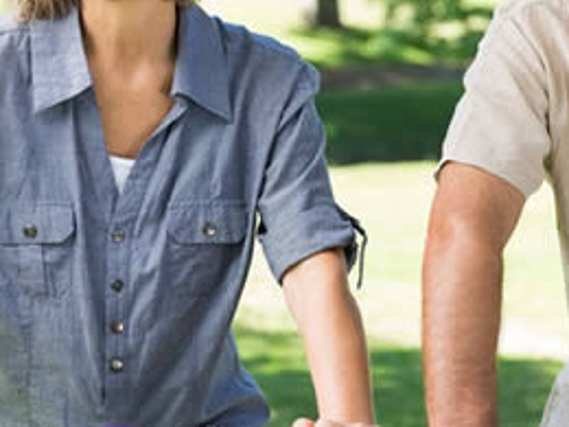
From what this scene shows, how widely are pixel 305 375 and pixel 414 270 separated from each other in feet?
17.0

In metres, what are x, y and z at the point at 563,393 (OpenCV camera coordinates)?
(0.52, 0.34, 4.28)

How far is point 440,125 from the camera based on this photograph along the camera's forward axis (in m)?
35.2

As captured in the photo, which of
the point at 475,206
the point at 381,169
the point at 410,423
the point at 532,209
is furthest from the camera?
the point at 381,169

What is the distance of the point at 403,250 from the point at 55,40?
15.5m

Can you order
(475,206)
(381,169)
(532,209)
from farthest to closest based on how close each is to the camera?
(381,169), (532,209), (475,206)

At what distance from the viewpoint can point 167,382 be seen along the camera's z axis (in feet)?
13.3

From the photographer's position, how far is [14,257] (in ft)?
13.3

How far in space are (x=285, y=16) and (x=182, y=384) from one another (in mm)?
43867

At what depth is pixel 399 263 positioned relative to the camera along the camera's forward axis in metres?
18.8

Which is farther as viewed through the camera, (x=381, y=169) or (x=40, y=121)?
(x=381, y=169)

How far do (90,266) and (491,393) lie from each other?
2.51ft

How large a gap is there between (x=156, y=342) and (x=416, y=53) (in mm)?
40260

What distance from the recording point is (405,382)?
13075 millimetres

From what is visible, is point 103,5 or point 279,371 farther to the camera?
point 279,371

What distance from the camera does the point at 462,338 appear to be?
149 inches

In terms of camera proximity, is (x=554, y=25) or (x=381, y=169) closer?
(x=554, y=25)

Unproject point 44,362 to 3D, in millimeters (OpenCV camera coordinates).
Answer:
(-426, 265, 4083)

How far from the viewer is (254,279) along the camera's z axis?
18.1m

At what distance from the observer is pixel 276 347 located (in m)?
14.4

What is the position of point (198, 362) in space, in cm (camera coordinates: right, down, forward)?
(-15, 26, 407)

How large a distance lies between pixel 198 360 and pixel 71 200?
36 centimetres

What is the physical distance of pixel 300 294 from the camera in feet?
13.4
